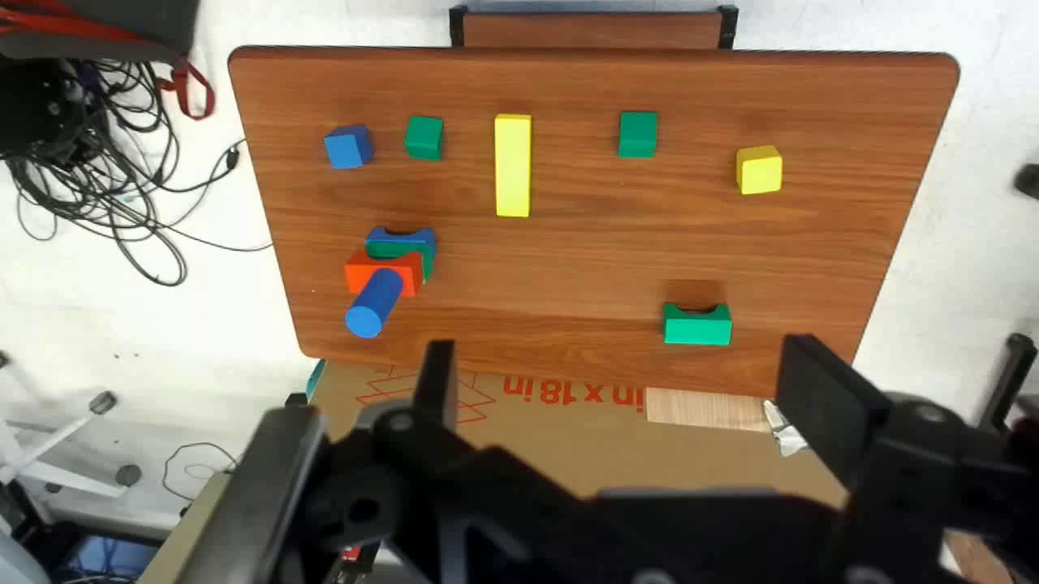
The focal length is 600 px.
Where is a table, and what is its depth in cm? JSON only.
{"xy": [584, 260], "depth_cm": 57.2}
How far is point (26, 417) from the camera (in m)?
2.049
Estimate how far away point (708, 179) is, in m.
0.510
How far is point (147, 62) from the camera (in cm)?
119.2
